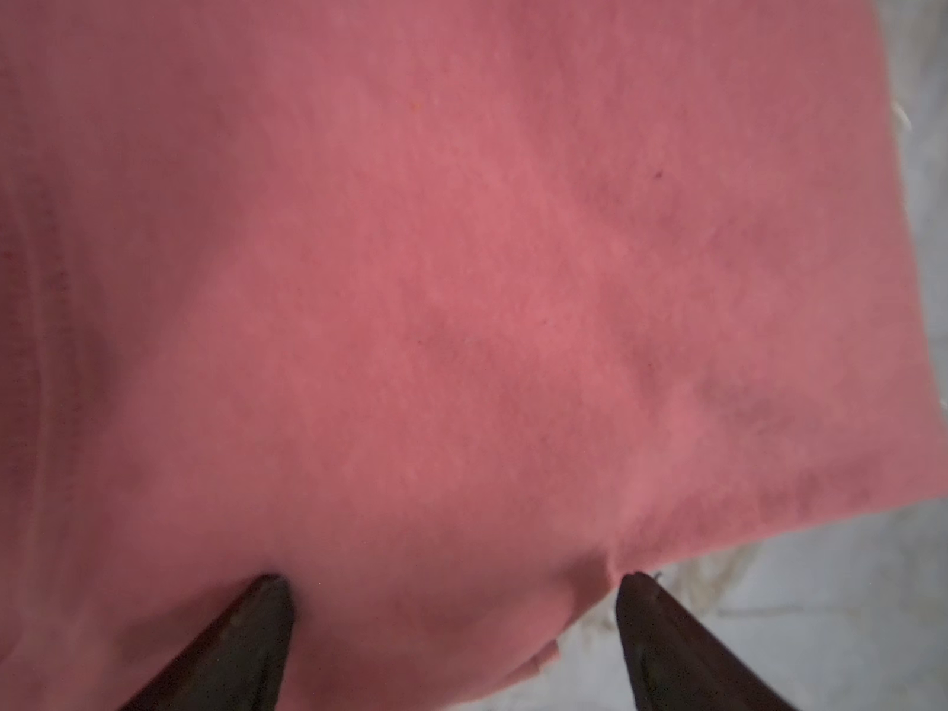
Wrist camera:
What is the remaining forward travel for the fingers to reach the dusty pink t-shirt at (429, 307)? roughly 1 cm
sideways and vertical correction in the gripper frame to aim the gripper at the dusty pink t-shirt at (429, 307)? left: 1 cm, then up: 6 cm
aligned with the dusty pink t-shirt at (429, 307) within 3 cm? no
